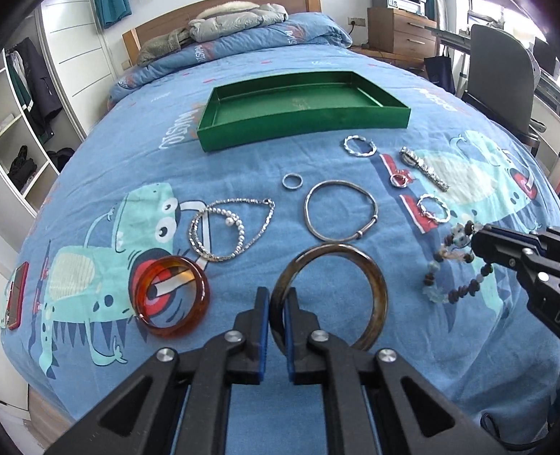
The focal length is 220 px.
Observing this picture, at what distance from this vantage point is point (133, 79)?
901 mm

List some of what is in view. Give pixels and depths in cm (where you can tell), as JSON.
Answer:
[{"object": "plain silver bangle", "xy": [341, 215]}, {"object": "thin silver ring", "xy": [292, 180]}, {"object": "shallow green cardboard tray", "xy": [301, 127], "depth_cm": 26.4}, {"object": "blue fleecy bedspread", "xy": [316, 406], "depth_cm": 11.4}, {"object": "sparkling chain necklace", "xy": [229, 228]}]

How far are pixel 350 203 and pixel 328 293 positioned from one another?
8.9 centimetres

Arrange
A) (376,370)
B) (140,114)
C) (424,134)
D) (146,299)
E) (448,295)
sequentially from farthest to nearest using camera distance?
(140,114), (424,134), (146,299), (448,295), (376,370)

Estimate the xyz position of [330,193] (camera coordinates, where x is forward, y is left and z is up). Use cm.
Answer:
(21.0, -4.9, 3.3)

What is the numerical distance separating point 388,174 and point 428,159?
80mm

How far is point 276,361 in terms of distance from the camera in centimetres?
13.5

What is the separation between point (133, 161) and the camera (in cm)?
31.0

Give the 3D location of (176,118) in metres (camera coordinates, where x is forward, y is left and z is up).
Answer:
(0.385, 0.213, 0.229)

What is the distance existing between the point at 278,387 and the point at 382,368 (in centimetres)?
10.0

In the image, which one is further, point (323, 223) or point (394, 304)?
point (323, 223)

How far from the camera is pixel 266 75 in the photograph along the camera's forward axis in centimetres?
51.4

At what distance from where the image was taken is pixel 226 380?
2.37 inches

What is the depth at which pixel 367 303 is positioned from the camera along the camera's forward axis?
14.9 centimetres

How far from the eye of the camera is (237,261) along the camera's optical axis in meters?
0.184

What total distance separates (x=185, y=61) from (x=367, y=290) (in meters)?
1.436

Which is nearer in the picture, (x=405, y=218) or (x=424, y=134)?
(x=405, y=218)

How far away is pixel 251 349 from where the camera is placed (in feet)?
0.238
